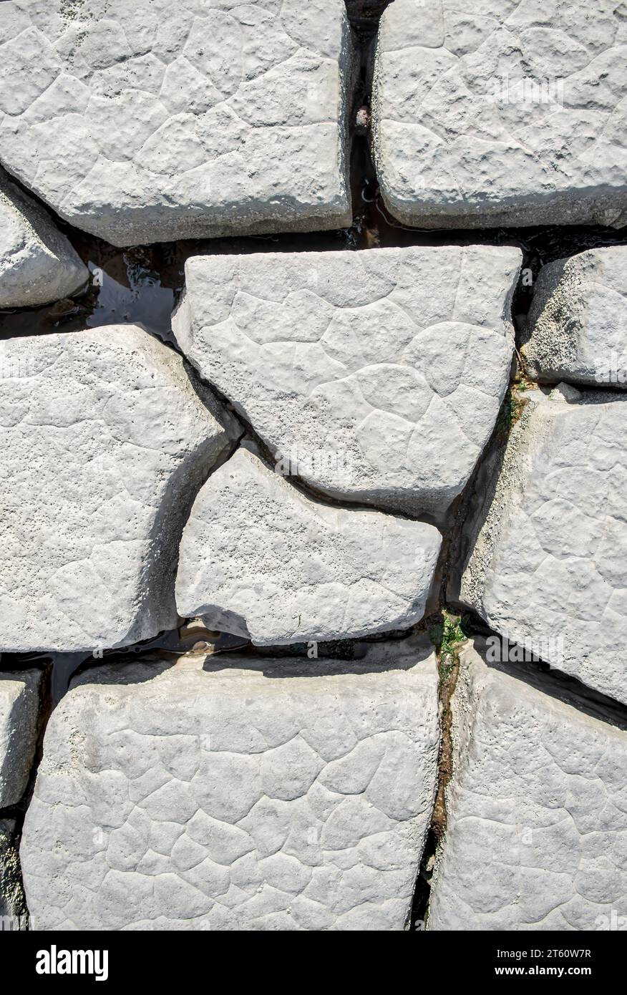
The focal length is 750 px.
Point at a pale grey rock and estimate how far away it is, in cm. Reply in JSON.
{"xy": [236, 793], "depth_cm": 70.0}
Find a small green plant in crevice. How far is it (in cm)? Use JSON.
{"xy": [447, 640], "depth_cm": 75.7}
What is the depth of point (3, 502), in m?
0.68
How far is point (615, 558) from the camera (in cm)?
65.1
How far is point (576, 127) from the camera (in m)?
0.61
